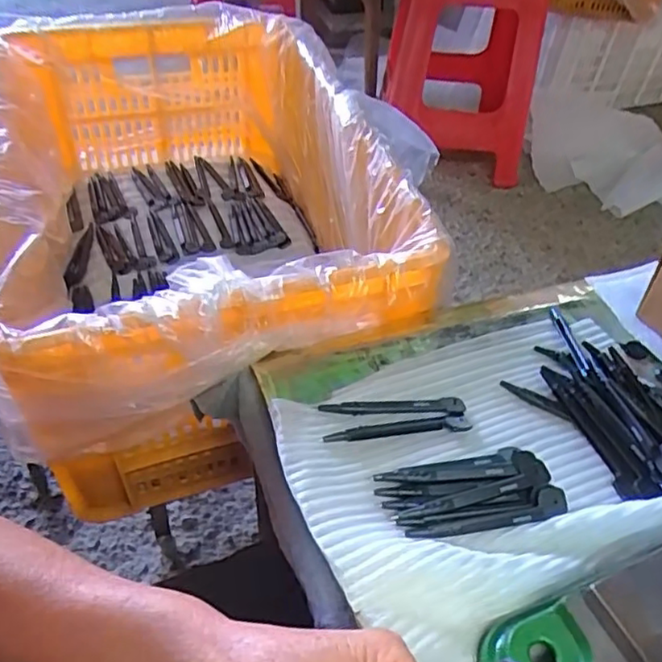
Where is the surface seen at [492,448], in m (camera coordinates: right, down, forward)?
(0.104, 0.075, 0.407)

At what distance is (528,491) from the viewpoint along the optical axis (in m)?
0.373

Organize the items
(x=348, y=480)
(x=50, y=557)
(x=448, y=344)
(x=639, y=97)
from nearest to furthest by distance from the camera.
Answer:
(x=50, y=557), (x=348, y=480), (x=448, y=344), (x=639, y=97)

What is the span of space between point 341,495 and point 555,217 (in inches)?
47.39

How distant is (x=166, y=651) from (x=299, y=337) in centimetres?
24.7

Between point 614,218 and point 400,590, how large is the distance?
4.137 ft

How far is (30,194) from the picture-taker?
19.53 inches

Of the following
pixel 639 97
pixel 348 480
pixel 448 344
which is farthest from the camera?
pixel 639 97

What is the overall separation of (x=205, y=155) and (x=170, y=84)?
0.389ft

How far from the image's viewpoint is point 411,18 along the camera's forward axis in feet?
3.774

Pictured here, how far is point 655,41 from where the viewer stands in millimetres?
1452

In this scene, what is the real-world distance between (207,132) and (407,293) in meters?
0.441

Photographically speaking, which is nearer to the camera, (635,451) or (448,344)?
(635,451)

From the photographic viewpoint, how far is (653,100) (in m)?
1.647

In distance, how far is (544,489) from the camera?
0.375 m

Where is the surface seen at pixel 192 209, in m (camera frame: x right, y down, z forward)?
(-0.164, -0.144, 0.751)

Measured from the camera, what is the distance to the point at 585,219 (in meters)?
1.402

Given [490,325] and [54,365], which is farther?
[490,325]

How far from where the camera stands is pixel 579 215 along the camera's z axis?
1.406 meters

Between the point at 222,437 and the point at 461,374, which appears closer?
the point at 461,374

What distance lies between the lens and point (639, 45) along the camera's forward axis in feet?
4.789

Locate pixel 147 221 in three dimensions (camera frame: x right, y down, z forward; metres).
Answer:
(-0.211, -0.126, 0.731)

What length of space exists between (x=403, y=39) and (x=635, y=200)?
656mm
